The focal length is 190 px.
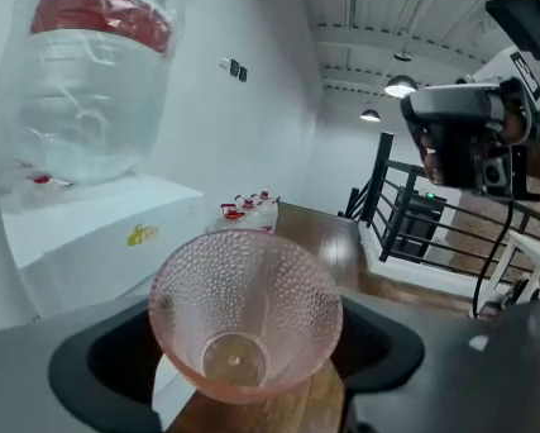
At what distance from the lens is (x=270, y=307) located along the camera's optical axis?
0.333 feet

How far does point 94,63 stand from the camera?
0.126 metres

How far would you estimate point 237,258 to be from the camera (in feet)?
0.325

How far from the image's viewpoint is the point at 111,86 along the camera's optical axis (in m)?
0.166

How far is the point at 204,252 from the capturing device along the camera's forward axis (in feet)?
0.307

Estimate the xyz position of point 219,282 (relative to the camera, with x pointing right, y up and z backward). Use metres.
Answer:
(-0.026, -0.036, -0.097)

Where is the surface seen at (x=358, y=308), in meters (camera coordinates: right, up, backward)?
(0.040, -0.041, -0.080)

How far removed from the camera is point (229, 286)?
3.90 inches

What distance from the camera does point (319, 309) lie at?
9.0cm

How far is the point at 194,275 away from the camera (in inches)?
3.59

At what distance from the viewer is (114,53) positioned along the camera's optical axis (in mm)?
141

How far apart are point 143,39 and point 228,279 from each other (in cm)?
31.9

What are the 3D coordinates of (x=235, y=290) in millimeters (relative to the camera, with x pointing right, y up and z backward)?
(-18, -41, -100)
